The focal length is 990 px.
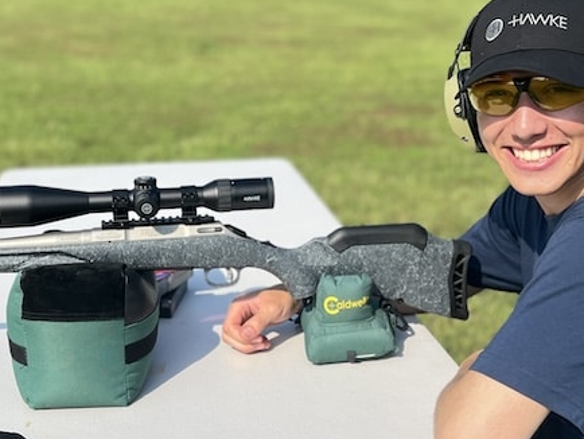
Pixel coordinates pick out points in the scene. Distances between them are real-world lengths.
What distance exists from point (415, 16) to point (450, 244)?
66.7 ft

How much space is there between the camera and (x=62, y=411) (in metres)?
1.92

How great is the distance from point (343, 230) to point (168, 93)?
9.98 m

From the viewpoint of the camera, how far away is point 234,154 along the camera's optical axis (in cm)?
898

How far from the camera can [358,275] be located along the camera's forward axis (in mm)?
2141

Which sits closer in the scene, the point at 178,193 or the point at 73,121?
the point at 178,193

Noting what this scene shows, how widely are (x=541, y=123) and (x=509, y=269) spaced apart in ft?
2.18

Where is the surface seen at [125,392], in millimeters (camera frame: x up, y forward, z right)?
(-331, 1921, -318)

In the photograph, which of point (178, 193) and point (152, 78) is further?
point (152, 78)

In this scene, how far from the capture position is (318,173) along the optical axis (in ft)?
26.9

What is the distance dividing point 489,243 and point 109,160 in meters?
6.28

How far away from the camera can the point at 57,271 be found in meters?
1.86

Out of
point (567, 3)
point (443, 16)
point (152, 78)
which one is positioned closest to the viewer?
point (567, 3)

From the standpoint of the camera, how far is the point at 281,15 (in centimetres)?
2118

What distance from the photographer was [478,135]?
2.16 metres

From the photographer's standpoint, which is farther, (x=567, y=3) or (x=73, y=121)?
(x=73, y=121)

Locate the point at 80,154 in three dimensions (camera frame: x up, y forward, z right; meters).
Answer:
(0.57, 8.68, -1.85)

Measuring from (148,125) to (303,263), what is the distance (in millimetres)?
8074

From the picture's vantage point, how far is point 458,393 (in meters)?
1.70

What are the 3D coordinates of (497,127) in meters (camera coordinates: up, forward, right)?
(0.19, 1.98, 0.41)

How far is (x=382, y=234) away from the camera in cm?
213

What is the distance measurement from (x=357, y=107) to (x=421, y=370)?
937cm

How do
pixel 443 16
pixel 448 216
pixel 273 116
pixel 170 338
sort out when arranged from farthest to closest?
pixel 443 16, pixel 273 116, pixel 448 216, pixel 170 338
